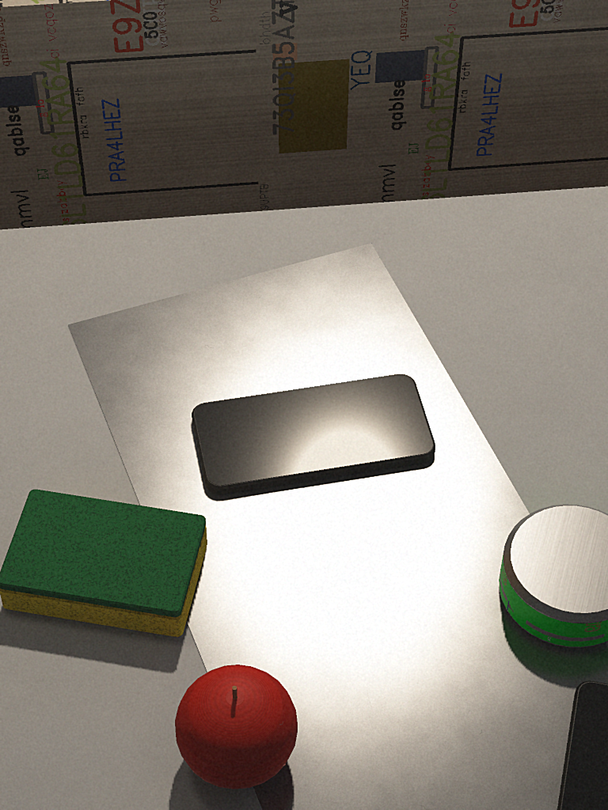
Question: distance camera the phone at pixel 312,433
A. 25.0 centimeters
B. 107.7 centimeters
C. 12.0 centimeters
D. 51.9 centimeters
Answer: B.

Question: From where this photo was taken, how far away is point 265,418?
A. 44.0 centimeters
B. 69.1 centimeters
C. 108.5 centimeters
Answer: C.

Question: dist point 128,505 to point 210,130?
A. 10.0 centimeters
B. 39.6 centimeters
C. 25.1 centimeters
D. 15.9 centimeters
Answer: B.

